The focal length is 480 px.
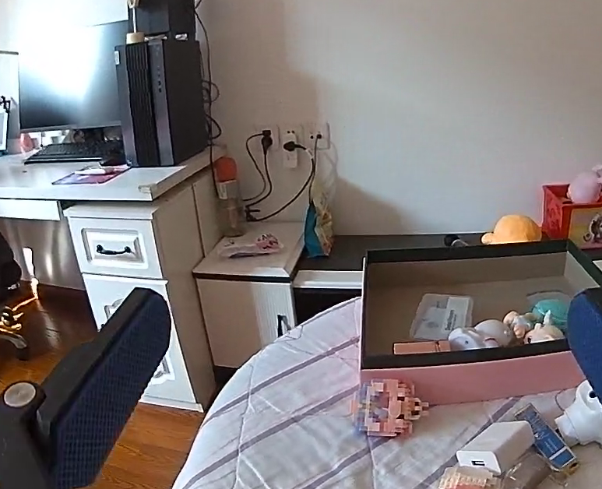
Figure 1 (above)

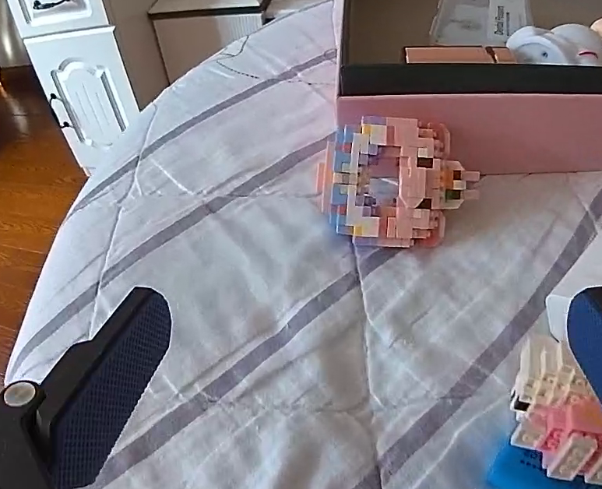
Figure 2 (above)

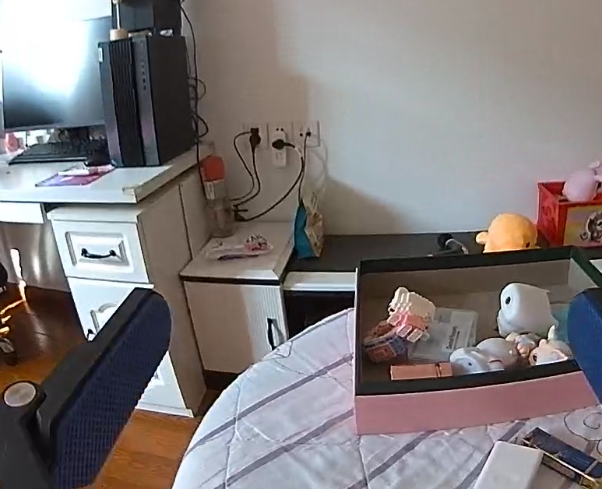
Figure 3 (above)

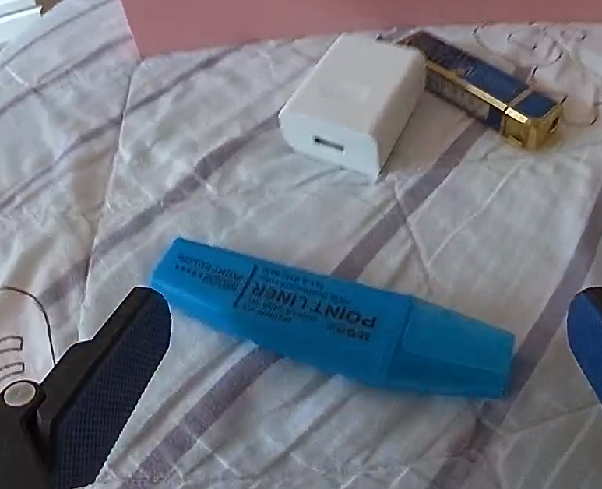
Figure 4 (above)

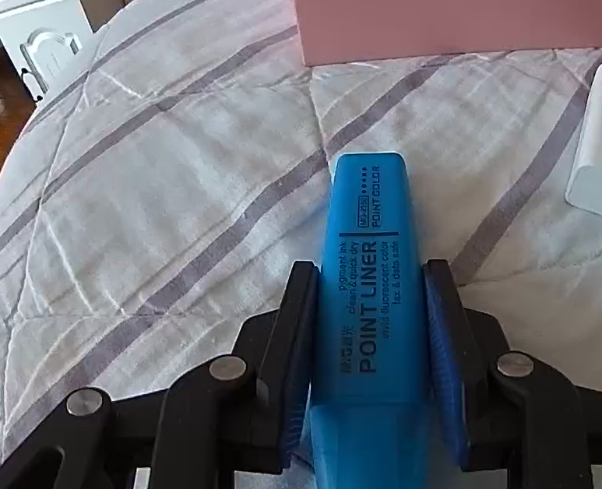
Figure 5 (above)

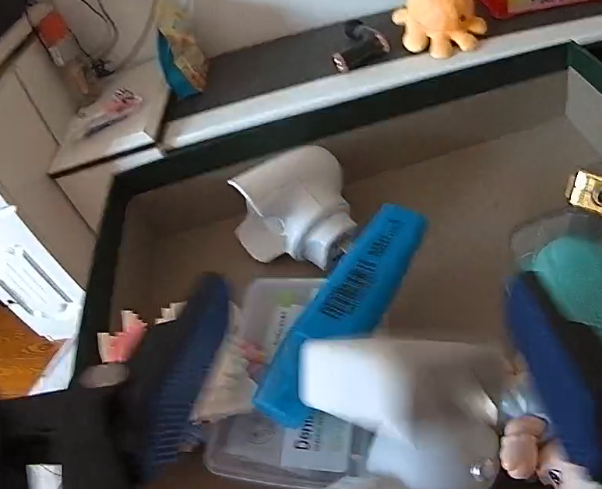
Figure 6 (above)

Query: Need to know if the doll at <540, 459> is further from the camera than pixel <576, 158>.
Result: no
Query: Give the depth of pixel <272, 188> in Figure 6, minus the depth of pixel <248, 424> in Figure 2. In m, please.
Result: 0.07 meters
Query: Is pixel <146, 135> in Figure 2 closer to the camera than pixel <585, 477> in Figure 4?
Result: no
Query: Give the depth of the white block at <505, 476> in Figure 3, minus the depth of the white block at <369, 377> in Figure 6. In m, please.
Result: 0.17 meters
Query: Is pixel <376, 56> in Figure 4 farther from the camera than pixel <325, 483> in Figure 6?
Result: yes
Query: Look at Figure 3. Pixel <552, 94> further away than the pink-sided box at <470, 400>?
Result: yes
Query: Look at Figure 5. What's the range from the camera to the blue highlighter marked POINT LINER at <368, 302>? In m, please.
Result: 0.11 meters
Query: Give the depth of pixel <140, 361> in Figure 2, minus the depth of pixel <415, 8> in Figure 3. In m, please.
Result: -1.21 meters
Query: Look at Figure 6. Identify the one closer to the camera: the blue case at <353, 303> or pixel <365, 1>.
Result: the blue case at <353, 303>
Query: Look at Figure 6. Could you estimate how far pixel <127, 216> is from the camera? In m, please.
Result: 0.26 meters
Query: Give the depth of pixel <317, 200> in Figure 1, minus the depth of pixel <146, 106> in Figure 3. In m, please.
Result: 0.24 meters
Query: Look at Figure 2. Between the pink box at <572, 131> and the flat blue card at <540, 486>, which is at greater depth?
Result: the pink box
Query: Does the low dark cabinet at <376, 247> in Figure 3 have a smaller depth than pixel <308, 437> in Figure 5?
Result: no
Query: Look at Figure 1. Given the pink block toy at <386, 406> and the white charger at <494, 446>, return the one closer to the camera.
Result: the white charger
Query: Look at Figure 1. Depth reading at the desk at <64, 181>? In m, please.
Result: 1.27 meters
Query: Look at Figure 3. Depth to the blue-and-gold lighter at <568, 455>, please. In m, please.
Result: 0.30 meters
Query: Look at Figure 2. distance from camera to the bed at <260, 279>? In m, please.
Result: 0.19 meters
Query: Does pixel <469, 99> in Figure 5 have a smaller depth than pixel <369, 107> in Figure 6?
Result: yes
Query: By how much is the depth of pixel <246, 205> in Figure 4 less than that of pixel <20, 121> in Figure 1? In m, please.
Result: 1.44 meters
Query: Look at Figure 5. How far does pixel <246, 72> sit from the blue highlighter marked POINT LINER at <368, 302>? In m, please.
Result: 0.12 meters
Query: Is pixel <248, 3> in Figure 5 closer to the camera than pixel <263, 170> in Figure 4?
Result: no
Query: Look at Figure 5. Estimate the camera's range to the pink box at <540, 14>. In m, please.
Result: 0.16 meters
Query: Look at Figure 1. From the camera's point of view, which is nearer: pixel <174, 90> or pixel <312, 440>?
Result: pixel <312, 440>
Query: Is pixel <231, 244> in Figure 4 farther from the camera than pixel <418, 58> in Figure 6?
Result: no
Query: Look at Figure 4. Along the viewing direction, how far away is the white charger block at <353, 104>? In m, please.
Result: 0.16 meters
